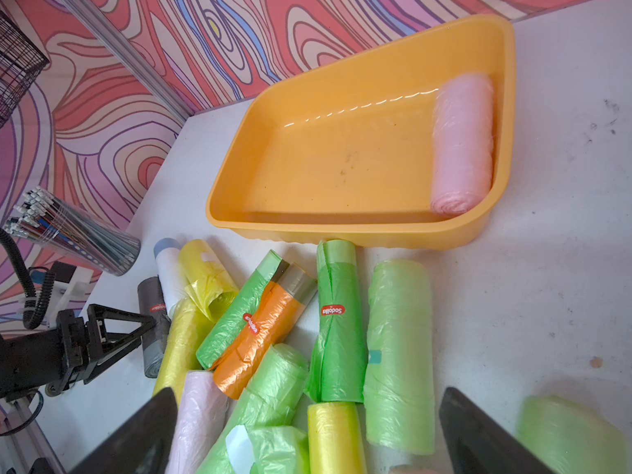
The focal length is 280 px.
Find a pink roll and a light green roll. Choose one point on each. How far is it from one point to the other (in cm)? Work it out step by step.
Pink roll: pixel (464, 101), depth ≈ 28.4 cm
Light green roll: pixel (398, 378), depth ≈ 21.1 cm
Gap across the image ≈ 25.1 cm
Depth gap = 28.4 - 21.1 = 7.3 cm
Distance = √(gap across the image² + depth gap²) = √(25.1² + 7.3²) = 26.1 cm
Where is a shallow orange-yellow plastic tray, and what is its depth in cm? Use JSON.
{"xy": [327, 168], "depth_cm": 40.7}
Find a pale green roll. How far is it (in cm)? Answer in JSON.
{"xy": [270, 397], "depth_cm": 25.6}
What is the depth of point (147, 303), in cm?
42.2
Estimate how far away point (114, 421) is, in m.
0.41
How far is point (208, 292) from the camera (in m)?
0.35
